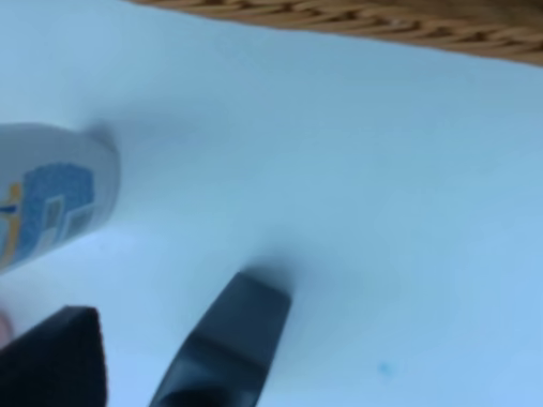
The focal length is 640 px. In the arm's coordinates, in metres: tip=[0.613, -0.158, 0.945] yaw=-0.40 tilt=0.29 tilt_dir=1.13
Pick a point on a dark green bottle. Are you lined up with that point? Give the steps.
Dark green bottle: at (219, 362)
Going straight down, the gripper lands at: (345, 190)
Error right in the picture ≈ -0.049 m
Error up in the picture ≈ -0.051 m
Picture right, in the arm's axes = (cos(yaw), sin(yaw)) = (cos(-0.40), sin(-0.40)) = (0.921, -0.389)
Picture up, in the arm's axes = (-sin(yaw), cos(yaw)) = (0.389, 0.921)
Move = error right × picture right + error up × picture up = -0.049 × (0.921, -0.389) + (-0.051) × (0.389, 0.921) = (-0.065, -0.028) m
Target = tip + move = (0.613, -0.158) + (-0.065, -0.028) = (0.548, -0.186) m
Length of the move = √((-0.065)² + (-0.028)²) = 0.071 m
Lined up (within 0.02 m)? 0.071 ≥ 0.02, so no
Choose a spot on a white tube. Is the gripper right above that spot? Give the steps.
White tube: at (48, 196)
Going straight down, the gripper lands at: (345, 190)
Error right in the picture ≈ -0.119 m
Error up in the picture ≈ 0.007 m
Picture right, in the arm's axes = (cos(yaw), sin(yaw)) = (cos(-0.40), sin(-0.40)) = (0.921, -0.389)
Picture up, in the arm's axes = (-sin(yaw), cos(yaw)) = (0.389, 0.921)
Move = error right × picture right + error up × picture up = -0.119 × (0.921, -0.389) + 0.007 × (0.389, 0.921) = (-0.107, 0.053) m
Target = tip + move = (0.613, -0.158) + (-0.107, 0.053) = (0.506, -0.105) m
Length of the move = √((-0.107)² + 0.053²) = 0.119 m
Lined up (within 0.02 m)? 0.119 ≥ 0.02, so no
